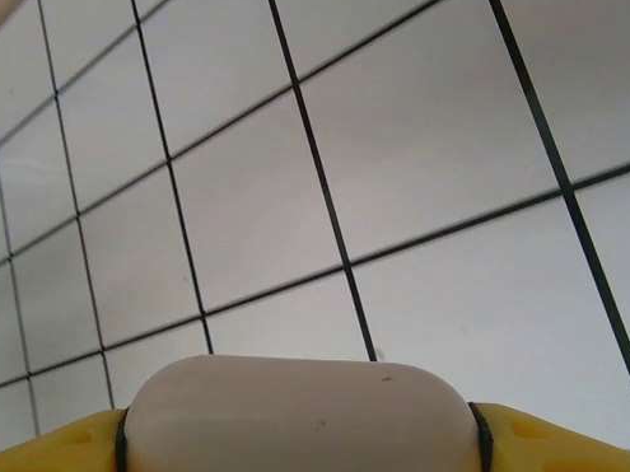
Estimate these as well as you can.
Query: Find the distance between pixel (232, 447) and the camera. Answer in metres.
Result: The depth is 0.073 m.
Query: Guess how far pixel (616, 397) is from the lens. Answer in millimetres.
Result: Around 187 mm.
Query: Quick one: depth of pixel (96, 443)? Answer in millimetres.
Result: Around 77 mm.
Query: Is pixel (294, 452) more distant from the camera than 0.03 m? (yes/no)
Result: Yes
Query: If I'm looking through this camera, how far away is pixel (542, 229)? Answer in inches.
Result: 8.0 in, roughly.
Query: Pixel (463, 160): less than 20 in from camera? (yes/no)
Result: Yes
